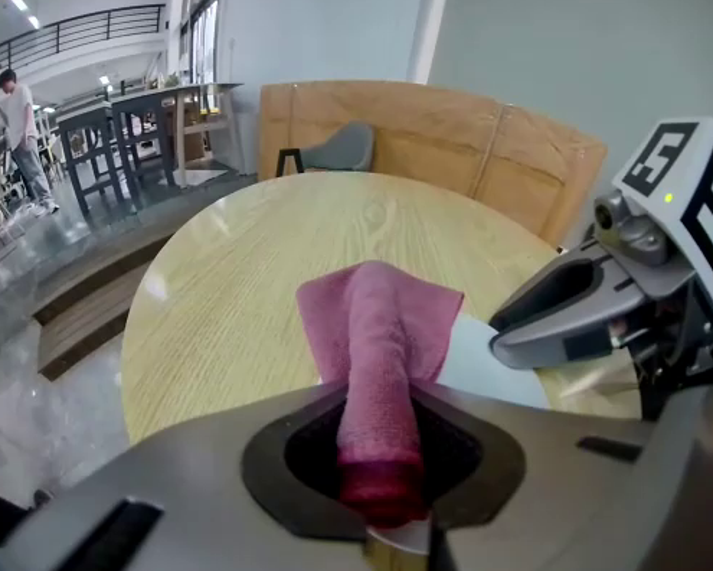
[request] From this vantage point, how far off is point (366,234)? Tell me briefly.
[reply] 259 mm from the camera.
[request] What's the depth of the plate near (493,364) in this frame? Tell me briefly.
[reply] The plate near (493,364) sits about 141 mm away.
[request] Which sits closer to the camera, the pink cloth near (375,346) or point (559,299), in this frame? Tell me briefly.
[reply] The pink cloth near (375,346) is the nearer one.
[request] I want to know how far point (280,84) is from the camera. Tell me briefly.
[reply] Roughly 1083 mm from the viewpoint.
